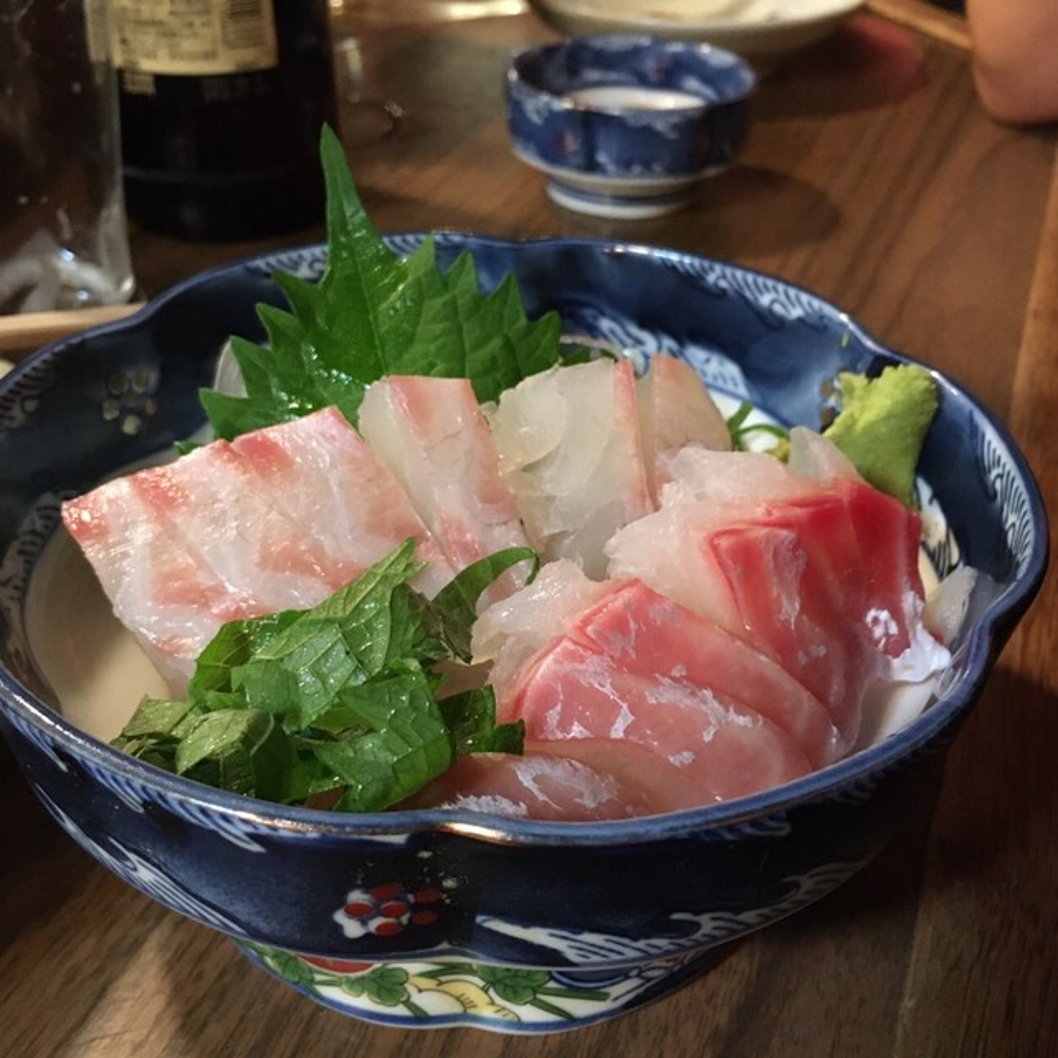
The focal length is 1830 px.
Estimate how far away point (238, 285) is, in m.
0.353
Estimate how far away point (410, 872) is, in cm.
23.1
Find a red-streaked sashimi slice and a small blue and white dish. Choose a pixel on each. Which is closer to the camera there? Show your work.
Red-streaked sashimi slice: pixel (653, 719), depth ~ 25.7 cm
Small blue and white dish: pixel (629, 119), depth ~ 49.8 cm
Compare the depths: 25.7 < 49.8
Closer to the camera: red-streaked sashimi slice
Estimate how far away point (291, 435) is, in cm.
29.7
